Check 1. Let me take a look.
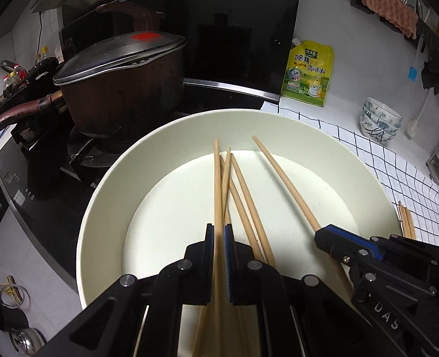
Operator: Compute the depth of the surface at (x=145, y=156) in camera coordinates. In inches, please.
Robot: ~6.7 inches.
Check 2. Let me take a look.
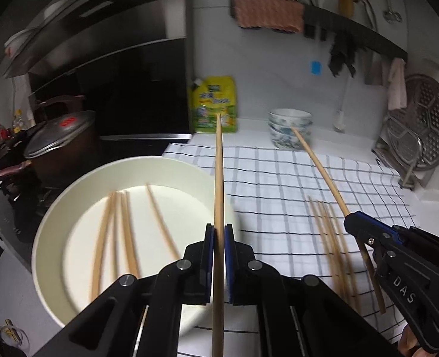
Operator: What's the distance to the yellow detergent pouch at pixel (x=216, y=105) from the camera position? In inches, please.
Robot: ~20.5 inches.
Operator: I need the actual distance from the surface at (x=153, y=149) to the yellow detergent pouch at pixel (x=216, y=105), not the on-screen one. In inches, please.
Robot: ~8.8 inches.
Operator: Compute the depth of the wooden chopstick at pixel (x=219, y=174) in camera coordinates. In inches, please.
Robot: ~6.1 inches.
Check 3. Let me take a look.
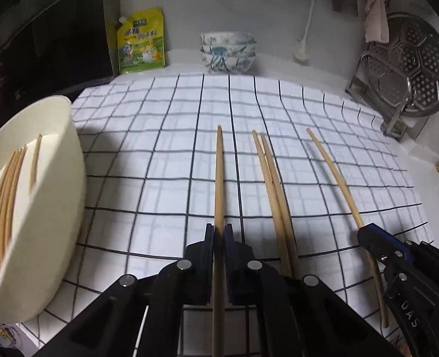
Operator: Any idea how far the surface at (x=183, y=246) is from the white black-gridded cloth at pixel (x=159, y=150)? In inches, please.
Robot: ~4.5 inches.
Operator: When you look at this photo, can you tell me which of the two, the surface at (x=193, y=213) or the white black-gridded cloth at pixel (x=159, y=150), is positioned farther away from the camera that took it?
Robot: The white black-gridded cloth at pixel (x=159, y=150).
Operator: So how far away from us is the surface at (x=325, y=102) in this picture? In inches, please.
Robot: ~11.7 inches.
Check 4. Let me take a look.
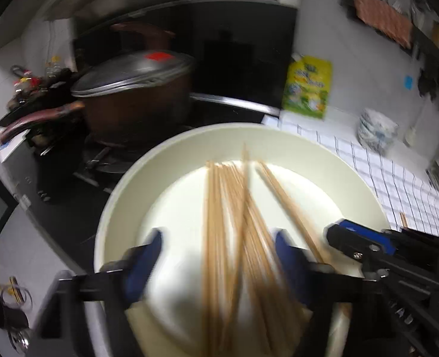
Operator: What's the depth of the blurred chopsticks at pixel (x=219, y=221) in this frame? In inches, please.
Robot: ~7.6 inches.
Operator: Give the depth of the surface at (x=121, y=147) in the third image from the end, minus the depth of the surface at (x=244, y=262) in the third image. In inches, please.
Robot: 16.8 inches.
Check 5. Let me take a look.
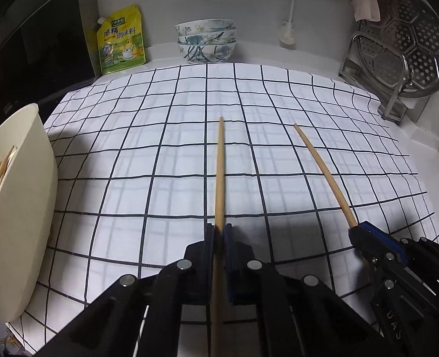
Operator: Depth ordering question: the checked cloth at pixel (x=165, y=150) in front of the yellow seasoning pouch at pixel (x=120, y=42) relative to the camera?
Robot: Yes.
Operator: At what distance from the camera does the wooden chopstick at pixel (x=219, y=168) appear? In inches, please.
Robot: ~6.4 inches.
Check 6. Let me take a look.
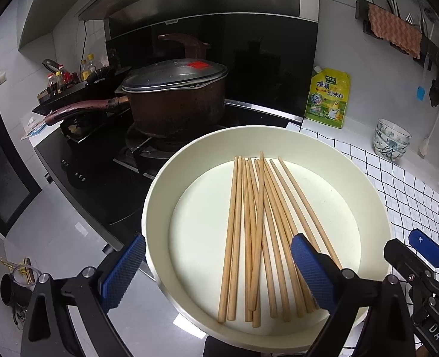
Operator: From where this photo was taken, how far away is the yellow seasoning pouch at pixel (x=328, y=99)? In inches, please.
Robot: ~17.2 inches.
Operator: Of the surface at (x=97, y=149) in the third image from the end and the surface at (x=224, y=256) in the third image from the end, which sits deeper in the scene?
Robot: The surface at (x=97, y=149) in the third image from the end.
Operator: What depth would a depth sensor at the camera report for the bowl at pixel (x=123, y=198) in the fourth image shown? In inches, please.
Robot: ~6.2 inches.
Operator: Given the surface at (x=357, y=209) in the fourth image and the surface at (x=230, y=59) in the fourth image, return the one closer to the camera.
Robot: The surface at (x=357, y=209) in the fourth image.
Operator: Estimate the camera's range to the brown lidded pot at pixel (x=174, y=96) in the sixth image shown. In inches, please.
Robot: ~9.5 inches.
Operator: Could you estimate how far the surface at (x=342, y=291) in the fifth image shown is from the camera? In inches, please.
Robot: ~3.8 inches.
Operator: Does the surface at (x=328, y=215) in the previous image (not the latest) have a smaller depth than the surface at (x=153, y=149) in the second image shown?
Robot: Yes.
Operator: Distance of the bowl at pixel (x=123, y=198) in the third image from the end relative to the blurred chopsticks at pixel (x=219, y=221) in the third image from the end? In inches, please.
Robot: ~4.0 inches.
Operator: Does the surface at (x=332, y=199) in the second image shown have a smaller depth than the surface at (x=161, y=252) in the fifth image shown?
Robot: No.
